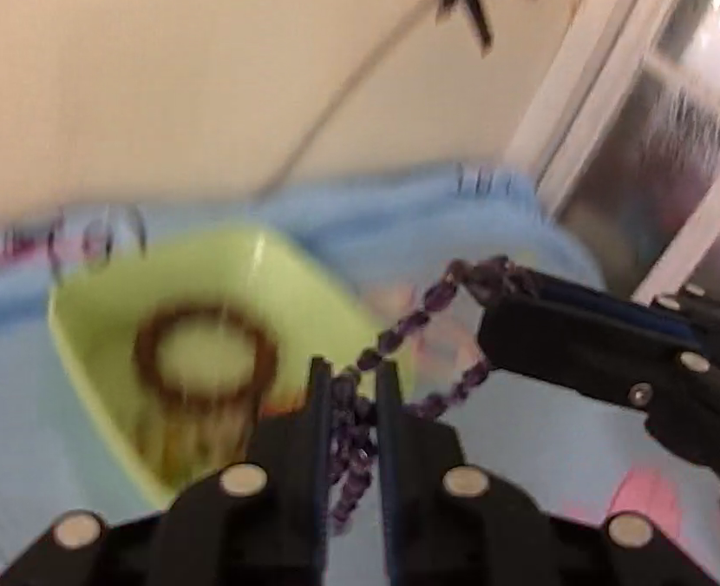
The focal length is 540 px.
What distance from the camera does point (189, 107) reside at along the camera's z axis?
0.337m

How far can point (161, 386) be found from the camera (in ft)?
0.981

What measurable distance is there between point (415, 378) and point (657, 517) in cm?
23.3

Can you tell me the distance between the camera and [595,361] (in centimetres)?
11.7

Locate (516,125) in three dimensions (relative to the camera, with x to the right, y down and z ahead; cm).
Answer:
(20.7, -21.8, 65.9)

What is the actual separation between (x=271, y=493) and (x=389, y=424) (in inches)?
1.18

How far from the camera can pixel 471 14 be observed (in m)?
0.447

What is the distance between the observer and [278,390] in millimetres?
338

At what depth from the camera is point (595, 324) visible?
0.117 metres

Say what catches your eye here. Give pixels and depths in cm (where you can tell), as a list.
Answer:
- green tray (82,330): 29.1 cm
- brown bead bracelet (204,352)

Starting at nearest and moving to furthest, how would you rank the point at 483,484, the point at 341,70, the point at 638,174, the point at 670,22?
the point at 483,484 < the point at 341,70 < the point at 670,22 < the point at 638,174

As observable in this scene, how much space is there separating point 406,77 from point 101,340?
1.117 ft

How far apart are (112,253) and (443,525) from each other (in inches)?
12.06

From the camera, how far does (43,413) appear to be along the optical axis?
264 mm

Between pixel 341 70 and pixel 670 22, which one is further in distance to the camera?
pixel 670 22

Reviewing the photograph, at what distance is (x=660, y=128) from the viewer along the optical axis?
1.906ft

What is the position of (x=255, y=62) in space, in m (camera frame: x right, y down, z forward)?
(-0.073, -0.161, 0.346)

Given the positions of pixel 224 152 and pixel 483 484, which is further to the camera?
pixel 224 152
